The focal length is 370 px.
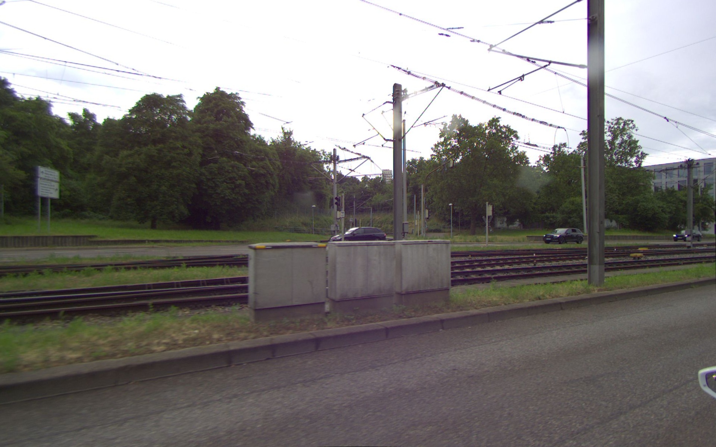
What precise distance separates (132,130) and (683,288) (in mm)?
37833

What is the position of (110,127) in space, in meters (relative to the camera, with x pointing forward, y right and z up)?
(32.75, -22.34, 8.51)

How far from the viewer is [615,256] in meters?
20.0

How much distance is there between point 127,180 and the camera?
28931mm

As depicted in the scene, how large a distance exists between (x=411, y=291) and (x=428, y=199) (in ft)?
224

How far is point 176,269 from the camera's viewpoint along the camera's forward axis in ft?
37.8

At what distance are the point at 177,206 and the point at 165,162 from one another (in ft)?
12.3

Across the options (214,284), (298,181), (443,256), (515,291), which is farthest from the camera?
(298,181)

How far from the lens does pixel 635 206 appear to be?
55.9 meters

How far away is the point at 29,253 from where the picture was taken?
16.6 metres

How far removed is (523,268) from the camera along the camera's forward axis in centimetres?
1414

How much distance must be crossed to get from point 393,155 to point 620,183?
62.2 metres

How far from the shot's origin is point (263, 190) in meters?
39.3

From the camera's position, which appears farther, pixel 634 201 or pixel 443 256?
pixel 634 201

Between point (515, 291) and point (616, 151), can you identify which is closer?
point (515, 291)

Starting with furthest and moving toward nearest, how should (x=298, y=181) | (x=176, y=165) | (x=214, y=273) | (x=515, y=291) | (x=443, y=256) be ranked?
(x=298, y=181) > (x=176, y=165) > (x=214, y=273) > (x=515, y=291) > (x=443, y=256)

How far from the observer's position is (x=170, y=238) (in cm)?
2612

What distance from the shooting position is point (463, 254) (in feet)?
64.8

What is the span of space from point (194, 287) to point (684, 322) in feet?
30.0

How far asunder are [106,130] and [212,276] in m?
31.1

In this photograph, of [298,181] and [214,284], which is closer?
[214,284]

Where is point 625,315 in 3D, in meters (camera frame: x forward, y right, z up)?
(6.48, 4.69, -1.52)

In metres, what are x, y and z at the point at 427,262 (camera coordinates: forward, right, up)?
(6.55, 1.20, -0.61)
